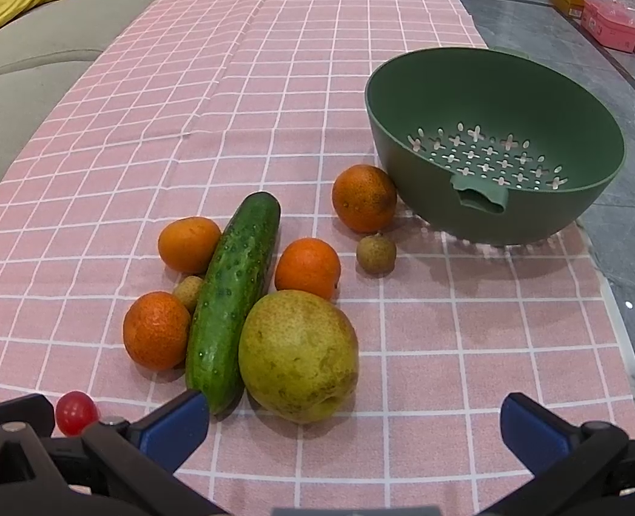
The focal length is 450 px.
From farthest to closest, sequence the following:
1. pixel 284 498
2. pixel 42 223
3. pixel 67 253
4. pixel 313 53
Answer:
1. pixel 313 53
2. pixel 42 223
3. pixel 67 253
4. pixel 284 498

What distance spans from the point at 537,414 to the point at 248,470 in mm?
170

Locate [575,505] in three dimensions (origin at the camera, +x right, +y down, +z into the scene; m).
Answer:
(0.042, 0.041, 0.058)

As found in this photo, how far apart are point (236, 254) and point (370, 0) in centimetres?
59.9

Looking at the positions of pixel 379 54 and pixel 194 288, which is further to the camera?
pixel 379 54

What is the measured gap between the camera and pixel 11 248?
0.350 m

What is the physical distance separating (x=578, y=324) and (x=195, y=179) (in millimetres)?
321

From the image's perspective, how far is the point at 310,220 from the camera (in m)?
0.337

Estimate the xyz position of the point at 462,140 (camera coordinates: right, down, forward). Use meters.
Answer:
(0.130, -0.108, 0.389)

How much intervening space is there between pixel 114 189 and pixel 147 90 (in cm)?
19.0

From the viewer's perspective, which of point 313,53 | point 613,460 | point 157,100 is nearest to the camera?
point 613,460

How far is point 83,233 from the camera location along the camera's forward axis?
34.9 cm

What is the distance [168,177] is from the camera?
1.258 ft

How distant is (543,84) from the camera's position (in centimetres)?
33.7

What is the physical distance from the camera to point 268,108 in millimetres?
446

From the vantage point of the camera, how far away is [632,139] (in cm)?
107.7

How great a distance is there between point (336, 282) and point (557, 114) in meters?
0.248

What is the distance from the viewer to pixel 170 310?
24.7 cm

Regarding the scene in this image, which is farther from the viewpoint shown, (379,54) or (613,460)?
(379,54)

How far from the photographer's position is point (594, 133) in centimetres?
30.3

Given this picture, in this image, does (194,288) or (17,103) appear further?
(17,103)

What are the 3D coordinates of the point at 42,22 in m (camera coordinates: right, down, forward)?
(-0.654, -0.558, 0.813)

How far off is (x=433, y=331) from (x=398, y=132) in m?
0.176
